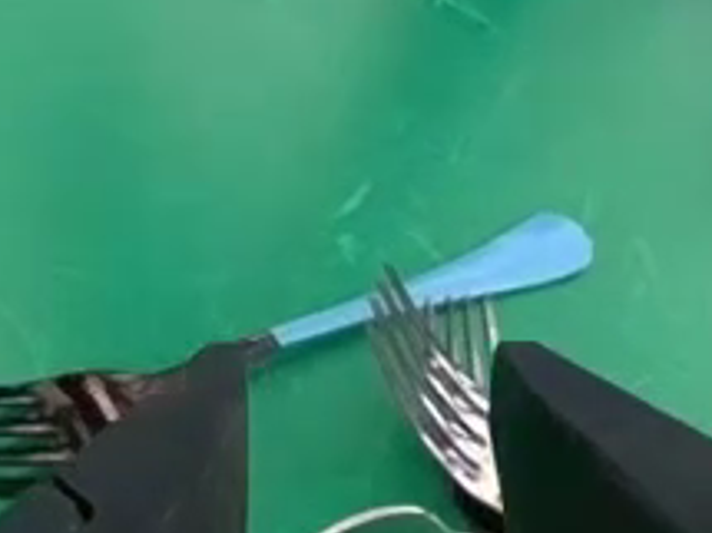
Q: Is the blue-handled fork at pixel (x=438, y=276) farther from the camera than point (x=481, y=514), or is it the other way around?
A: The blue-handled fork at pixel (x=438, y=276).
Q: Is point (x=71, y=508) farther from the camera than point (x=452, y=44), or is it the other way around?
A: Point (x=452, y=44).
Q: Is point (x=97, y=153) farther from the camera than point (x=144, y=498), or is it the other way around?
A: Point (x=97, y=153).
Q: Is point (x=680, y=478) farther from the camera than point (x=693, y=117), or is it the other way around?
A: Point (x=693, y=117).
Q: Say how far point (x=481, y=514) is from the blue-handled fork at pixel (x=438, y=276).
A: Around 0.069m.
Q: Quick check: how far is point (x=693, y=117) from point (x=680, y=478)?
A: Around 0.323m.
